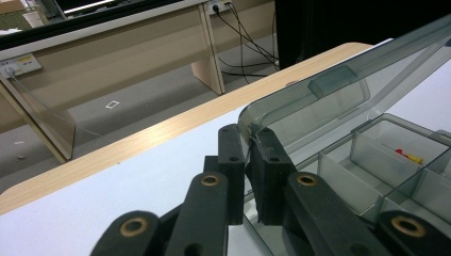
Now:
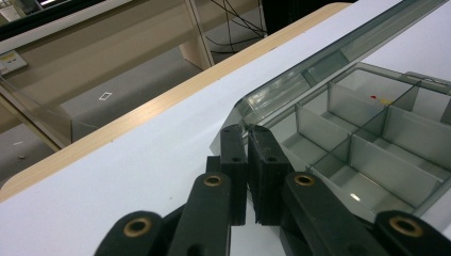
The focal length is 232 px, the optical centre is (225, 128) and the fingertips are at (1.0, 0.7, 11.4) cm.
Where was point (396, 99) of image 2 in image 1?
[431, 161]
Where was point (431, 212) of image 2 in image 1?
out of view
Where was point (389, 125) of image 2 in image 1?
[421, 187]
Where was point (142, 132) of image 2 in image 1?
[150, 158]
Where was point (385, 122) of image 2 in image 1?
[417, 184]
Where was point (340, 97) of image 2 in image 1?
[364, 147]
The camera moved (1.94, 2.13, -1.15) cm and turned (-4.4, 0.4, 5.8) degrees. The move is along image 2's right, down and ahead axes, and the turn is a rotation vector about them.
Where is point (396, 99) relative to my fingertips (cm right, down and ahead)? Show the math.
Match in image 1: (431, 161)
Lens distortion: small
Without the rotation = (431, 161) rotated by (4.4, -0.4, -5.8) degrees = (429, 122)
Parallax in x = 429 − 396 = 33 px
Pixels from centre = 429 − 225 = 204 px
Depth = (focal length × move right − pixels from centre × move ahead) / parallax = (232 × 1.94 − 204 × (-1.15)) / 33 = (450.08 − (-234.6)) / 33 = 684.68 / 33 = 20.7 cm
Right of the camera ≈ 15.4 cm
Down from the camera ≈ -2.6 cm
From the fingertips = (right, down, depth) − fingertips = (15.4, -2.6, 20.7) − (1.0, 0.7, 11.4) = (14.4, -3.3, 9.3) cm
If I closed now, would that point be between the fingertips? no
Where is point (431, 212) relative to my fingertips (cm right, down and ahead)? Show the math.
Match in image 1: out of view, so can't triangulate
Estimated depth ≈ 17.3 cm
Right of the camera ≈ 15.5 cm
Down from the camera ≈ 6.4 cm
From the fingertips = (right, down, depth) − fingertips = (15.5, 6.4, 17.3) − (1.0, 0.7, 11.4) = (14.5, 5.7, 5.9) cm
If I closed now, would that point be between the fingertips? no
